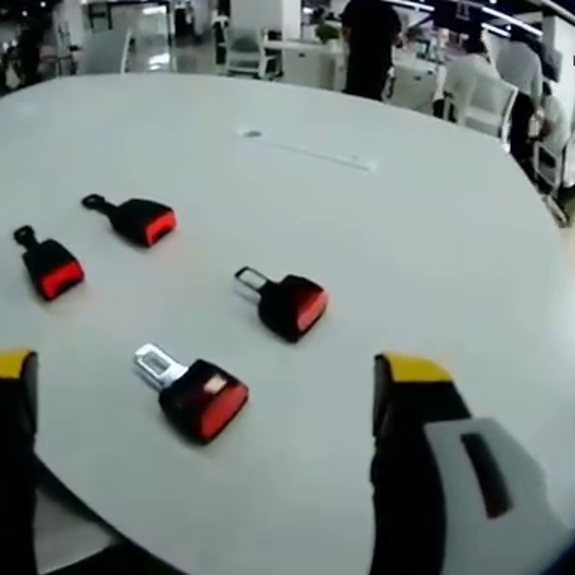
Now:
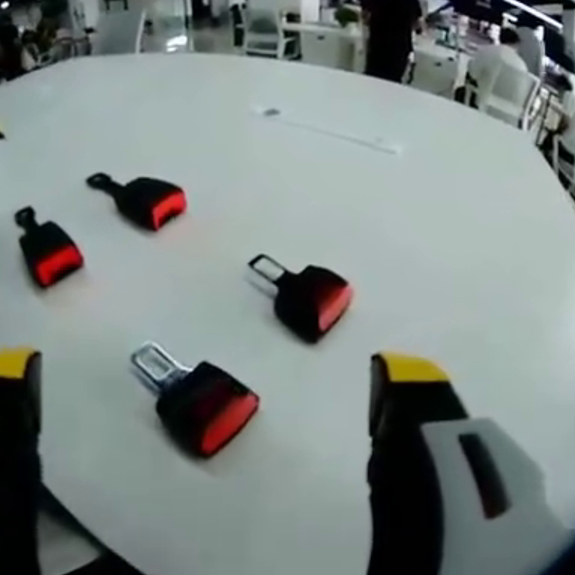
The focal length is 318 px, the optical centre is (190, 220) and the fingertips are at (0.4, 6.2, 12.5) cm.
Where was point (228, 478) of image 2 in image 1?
[224, 461]
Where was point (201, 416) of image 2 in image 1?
[198, 407]
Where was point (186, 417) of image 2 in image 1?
[185, 409]
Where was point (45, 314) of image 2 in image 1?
[51, 324]
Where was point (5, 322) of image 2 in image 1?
[12, 332]
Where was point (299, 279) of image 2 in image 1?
[280, 288]
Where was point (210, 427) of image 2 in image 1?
[207, 416]
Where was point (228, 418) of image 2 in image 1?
[222, 407]
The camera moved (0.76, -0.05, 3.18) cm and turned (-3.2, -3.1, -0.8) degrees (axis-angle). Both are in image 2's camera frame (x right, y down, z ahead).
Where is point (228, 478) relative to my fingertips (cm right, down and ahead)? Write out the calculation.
Match in image 1: (224, 461)
Lens distortion: too large to triangulate
Depth by eye ~ 14.2 cm
Right of the camera ~ 2.3 cm
Down from the camera ~ 15.4 cm
From the fingertips = (right, down, depth) - fingertips = (2.3, 15.4, 14.2) - (0.4, 6.2, 12.5) = (1.9, 9.2, 1.7) cm
Between the fingers? no
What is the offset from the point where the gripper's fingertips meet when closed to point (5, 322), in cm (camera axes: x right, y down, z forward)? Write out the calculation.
Match in image 1: (12, 332)
Lens distortion: large, but it has little effect on this depth
Without the rotation = (12, 332) rotated by (3.2, 3.1, 0.8) degrees = (35, 307)
Shift in x = 35 - 5 = 30 px
Pixels from centre = 35 - 190 = -155 px
Depth = (focal length * move right - pixels from centre * move ahead) / shift = (318 * 0.76 - (-155) * 3.18) / 30 = (241.68 - (-492.9)) / 30 = 734.58 / 30 = 24.5 cm
Right of the camera ~ -17.0 cm
Down from the camera ~ 9.3 cm
From the fingertips = (right, down, depth) - fingertips = (-17.0, 9.3, 24.5) - (0.4, 6.2, 12.5) = (-17.4, 3.1, 12.0) cm
Between the fingers? no
